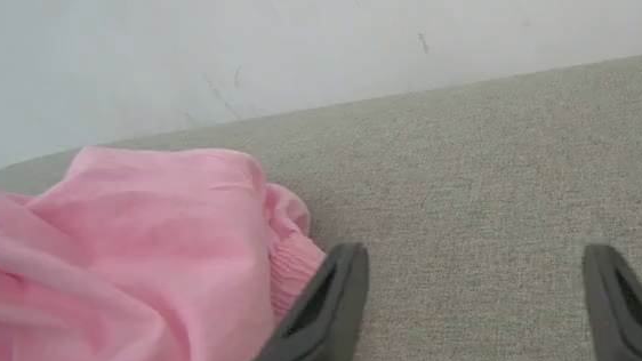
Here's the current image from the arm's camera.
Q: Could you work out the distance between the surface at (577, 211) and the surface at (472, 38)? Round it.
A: I get 0.35 meters.
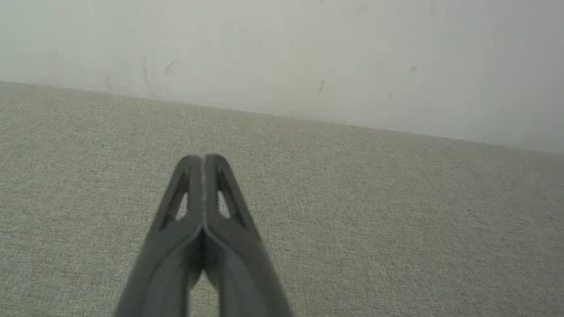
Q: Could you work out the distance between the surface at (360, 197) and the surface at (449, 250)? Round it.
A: I get 0.07 meters.
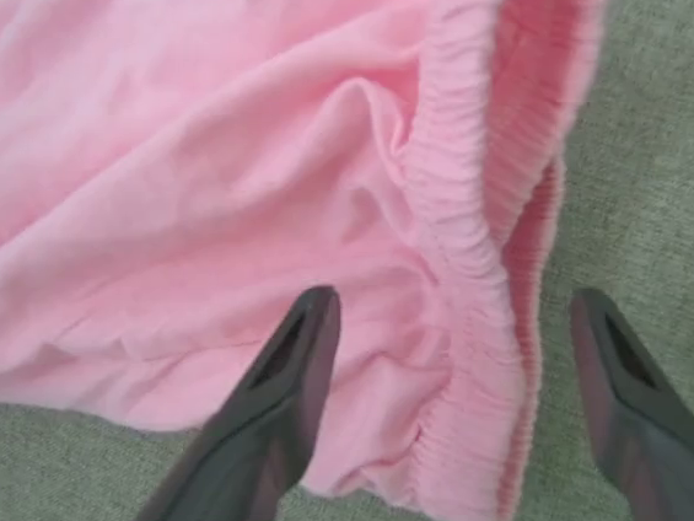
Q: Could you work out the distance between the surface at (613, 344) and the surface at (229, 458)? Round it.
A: I get 0.06 meters.
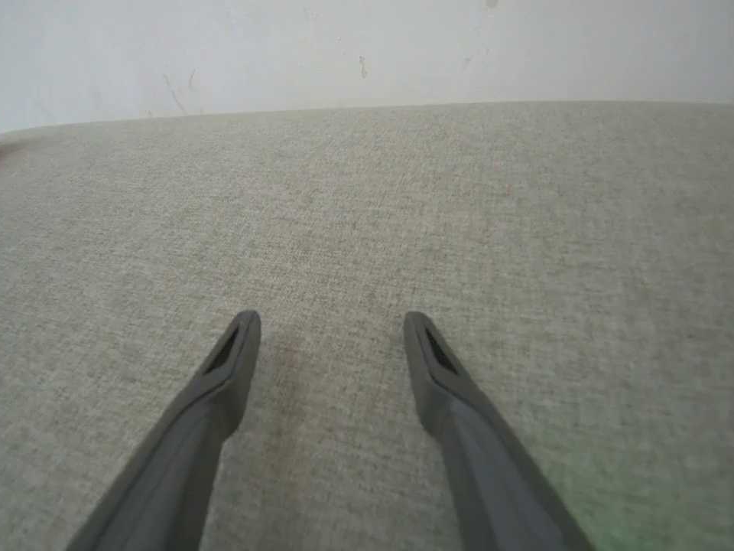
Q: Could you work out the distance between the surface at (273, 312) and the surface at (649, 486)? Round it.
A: I get 0.10 meters.
